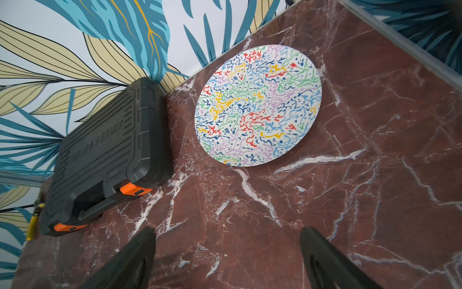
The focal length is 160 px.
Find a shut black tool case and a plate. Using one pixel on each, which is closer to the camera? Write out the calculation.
Shut black tool case: at (107, 154), depth ≈ 36.7 cm
Plate: at (257, 105), depth ≈ 32.6 cm
Depths: 32.6 < 36.7
Closer: plate
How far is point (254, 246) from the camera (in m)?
0.25
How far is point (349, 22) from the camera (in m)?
0.31
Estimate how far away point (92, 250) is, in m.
0.40
